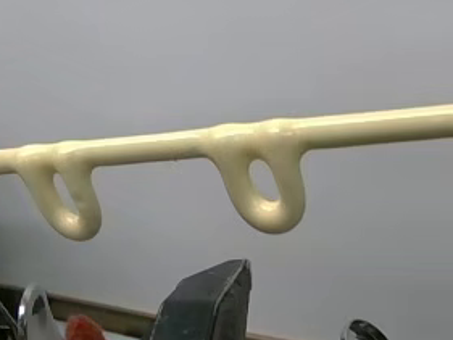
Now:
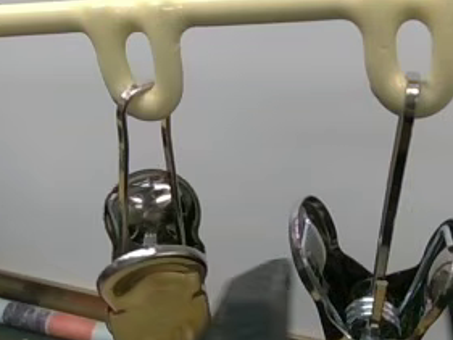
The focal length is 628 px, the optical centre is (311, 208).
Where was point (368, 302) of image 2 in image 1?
moved
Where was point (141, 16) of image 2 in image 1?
moved
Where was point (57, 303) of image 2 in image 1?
out of view
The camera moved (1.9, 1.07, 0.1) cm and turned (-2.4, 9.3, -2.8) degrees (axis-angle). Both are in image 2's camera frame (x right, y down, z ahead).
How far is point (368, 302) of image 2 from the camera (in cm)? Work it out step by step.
In image 1: it moved, so can't triangulate
Depth ≈ 10.8 cm
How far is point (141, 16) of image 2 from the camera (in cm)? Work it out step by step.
In image 1: it moved, so can't triangulate
Depth ≈ 10.4 cm
